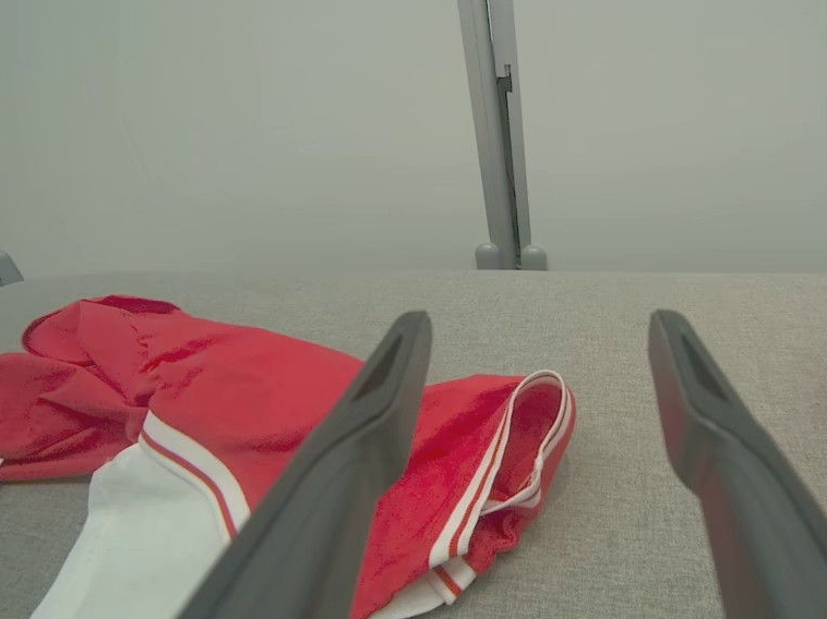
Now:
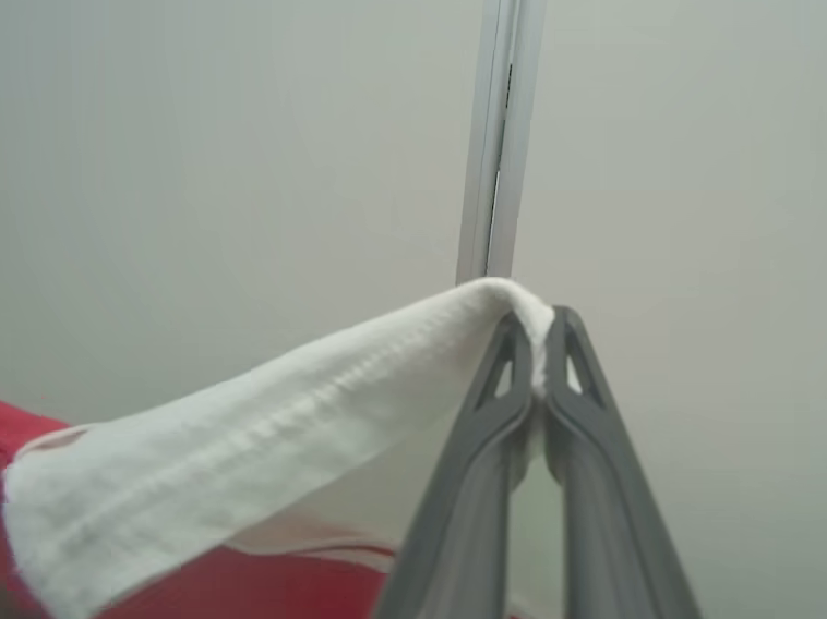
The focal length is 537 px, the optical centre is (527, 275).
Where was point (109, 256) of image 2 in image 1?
[138, 87]
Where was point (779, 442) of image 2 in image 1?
[801, 109]
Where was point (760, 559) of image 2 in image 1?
[790, 218]
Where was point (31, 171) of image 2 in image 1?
[28, 22]
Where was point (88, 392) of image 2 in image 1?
[174, 219]
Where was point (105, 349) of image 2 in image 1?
[171, 176]
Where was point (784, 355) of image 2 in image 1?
[801, 20]
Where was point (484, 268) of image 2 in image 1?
[496, 1]
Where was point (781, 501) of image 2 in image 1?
[805, 163]
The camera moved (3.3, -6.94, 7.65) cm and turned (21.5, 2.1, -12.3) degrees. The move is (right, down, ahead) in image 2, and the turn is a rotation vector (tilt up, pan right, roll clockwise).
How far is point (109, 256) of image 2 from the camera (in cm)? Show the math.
In image 1: (138, 87)
Lens distortion: small
With the camera's turn undone = (138, 87) rotated by (-21.5, -2.1, 12.3) degrees = (167, 217)
Disparity in x = 167 - 109 = 58 px
Pixels from centre = 167 - 527 = -360 px
Depth = (focal length * move right - pixels from centre * move ahead) / disparity = (537 * 3.3 - (-360) * 7.65) / 58 = (1772.1 - (-2754)) / 58 = 4526.1 / 58 = 78.0 cm
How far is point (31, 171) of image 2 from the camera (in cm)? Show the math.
In image 1: (28, 22)
Lens distortion: too large to triangulate
Estimated depth ≈ 78.7 cm
